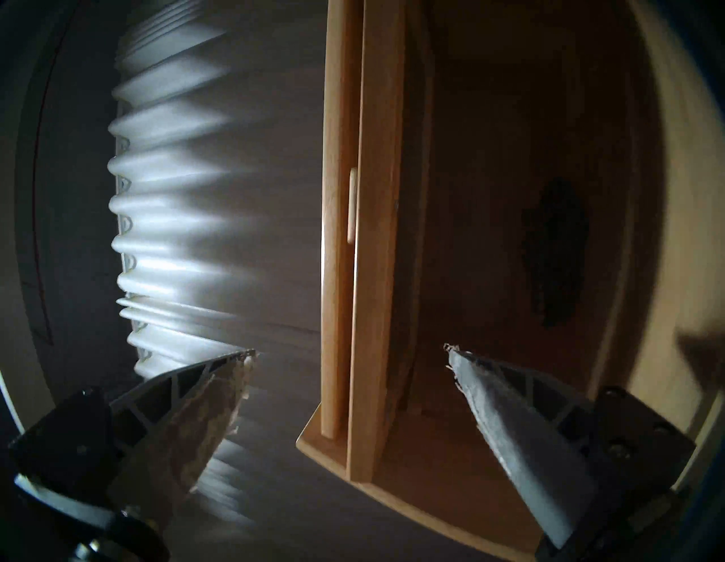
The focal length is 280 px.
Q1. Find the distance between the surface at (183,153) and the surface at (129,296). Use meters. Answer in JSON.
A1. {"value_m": 0.98}

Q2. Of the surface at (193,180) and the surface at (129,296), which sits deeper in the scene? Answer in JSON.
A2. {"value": "surface at (129,296)"}

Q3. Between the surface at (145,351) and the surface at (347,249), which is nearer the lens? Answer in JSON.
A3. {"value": "surface at (347,249)"}

